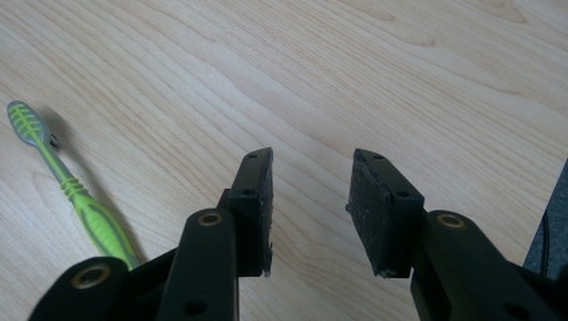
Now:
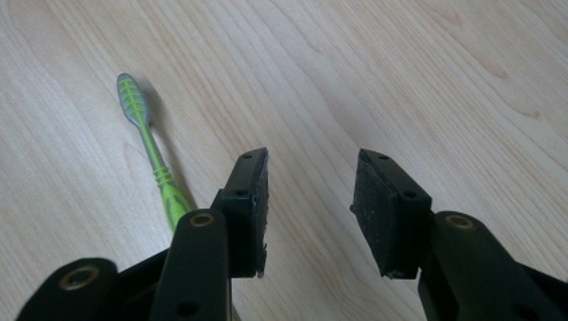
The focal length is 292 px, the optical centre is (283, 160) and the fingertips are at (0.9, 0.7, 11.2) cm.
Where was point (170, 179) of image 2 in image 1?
[81, 189]
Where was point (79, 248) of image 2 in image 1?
out of view
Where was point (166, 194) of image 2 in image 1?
[79, 204]
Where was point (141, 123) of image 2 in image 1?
[38, 141]
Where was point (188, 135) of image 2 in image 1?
[100, 148]
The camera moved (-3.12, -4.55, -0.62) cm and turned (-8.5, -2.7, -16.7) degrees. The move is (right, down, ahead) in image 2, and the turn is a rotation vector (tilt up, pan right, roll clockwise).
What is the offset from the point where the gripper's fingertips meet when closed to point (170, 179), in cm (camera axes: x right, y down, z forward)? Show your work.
In image 1: (81, 189)
Lens distortion: small
Corrected for the turn = (81, 189) rotated by (8.5, 2.7, 16.7) degrees = (105, 90)
Shift in y = 90 − 179 = -89 px
Pixels from centre = 90 − 160 = -70 px
Depth = (focal length × move down − pixels from centre × move ahead) / shift = (292 × (-4.55) − (-70) × (-0.62)) / (-89) = (-1328.6 − 43.4) / (-89) = -1372 / (-89) = 15.4 cm
Right of the camera = (x − centre x) × depth / focal length = (170 − 283) × 15.4 / 292 = -6.0 cm
Down from the camera = (y − centre y) × depth / focal length = (179 − 160) × 15.4 / 292 = 1.0 cm
From the fingertips = (right, down, depth) − fingertips = (-6.0, 1.0, 15.4) − (0.9, 0.7, 11.2) = (-6.9, 0.3, 4.2) cm
Would the fingertips close on that exact spot? no
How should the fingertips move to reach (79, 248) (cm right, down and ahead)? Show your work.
In image 1: out of view, so can't triangulate
Depth ≈ 15.6 cm
Right of the camera = (x − centre x) × depth / focal length = (79 − 283) × 15.6 / 292 = -10.9 cm
Down from the camera = (y − centre y) × depth / focal length = (248 − 160) × 15.6 / 292 = 4.7 cm
From the fingertips = (right, down, depth) − fingertips = (-10.9, 4.7, 15.6) − (0.9, 0.7, 11.2) = (-11.8, 4.0, 4.4) cm
Would the fingertips close on that exact spot? no
